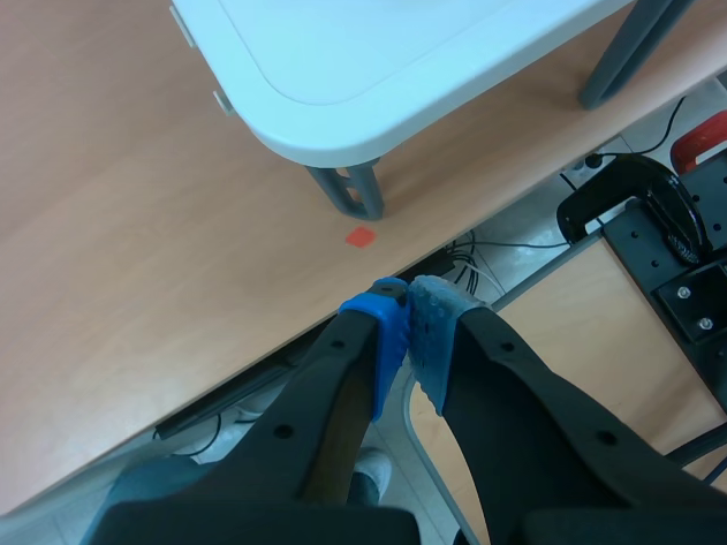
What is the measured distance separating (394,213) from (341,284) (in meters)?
0.086

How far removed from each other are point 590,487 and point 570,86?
45.8cm

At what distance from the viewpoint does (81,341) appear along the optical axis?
0.473 m

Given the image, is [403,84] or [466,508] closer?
[403,84]

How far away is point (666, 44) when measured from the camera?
424mm

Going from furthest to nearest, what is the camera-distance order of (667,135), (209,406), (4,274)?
(667,135)
(209,406)
(4,274)

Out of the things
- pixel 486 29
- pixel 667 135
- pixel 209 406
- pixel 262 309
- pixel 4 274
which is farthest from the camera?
pixel 667 135

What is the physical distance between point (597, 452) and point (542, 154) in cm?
41.5

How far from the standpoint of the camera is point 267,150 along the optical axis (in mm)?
472

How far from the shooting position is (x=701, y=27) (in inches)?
16.61

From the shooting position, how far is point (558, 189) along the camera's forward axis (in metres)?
1.049

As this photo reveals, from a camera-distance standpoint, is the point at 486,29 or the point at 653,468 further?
the point at 486,29

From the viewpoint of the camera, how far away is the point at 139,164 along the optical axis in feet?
1.606

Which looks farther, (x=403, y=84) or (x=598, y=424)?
(x=403, y=84)

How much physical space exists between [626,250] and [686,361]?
107 millimetres

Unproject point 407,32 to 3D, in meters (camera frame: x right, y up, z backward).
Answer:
(0.021, 0.117, -0.222)

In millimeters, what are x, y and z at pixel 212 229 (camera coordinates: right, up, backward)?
(-156, 44, -469)

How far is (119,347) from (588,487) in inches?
19.60

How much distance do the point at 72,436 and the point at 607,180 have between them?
0.598 meters

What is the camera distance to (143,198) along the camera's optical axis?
0.484 meters

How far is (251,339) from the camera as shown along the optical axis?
45.1cm

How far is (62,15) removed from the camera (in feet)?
1.704

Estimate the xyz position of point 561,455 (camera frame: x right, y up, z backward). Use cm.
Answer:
(3.0, -2.8, -6.7)
